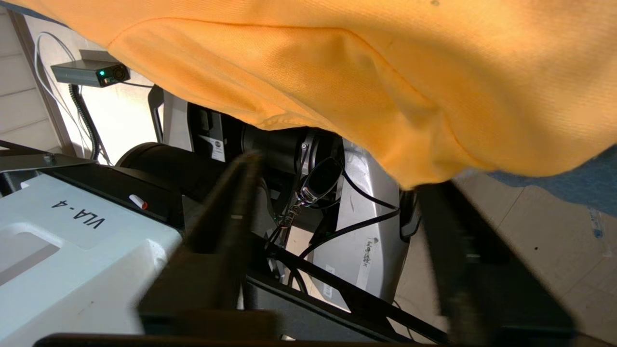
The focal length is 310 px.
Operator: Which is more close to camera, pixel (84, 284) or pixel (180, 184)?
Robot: Pixel (84, 284) is closer to the camera.
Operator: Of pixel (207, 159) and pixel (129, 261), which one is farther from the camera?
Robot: pixel (207, 159)
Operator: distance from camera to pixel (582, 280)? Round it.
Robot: I'd say 27 inches.
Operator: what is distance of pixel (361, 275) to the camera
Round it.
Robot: That's 24 inches.
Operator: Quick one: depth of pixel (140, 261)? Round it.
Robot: 10 inches or so.
